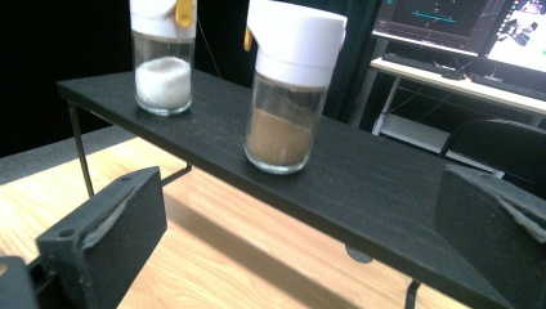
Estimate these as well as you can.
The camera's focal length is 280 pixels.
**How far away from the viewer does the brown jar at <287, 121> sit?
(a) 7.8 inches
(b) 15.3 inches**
a

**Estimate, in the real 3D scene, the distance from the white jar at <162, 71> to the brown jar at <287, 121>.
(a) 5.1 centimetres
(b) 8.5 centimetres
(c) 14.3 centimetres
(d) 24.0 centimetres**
c

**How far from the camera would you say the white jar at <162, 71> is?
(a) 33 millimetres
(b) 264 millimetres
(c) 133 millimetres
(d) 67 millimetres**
b

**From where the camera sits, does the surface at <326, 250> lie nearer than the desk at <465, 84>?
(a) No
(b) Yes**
b

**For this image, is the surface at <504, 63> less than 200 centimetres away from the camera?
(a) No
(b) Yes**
b

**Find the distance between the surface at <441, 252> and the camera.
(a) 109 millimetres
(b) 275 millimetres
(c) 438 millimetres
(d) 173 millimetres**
d

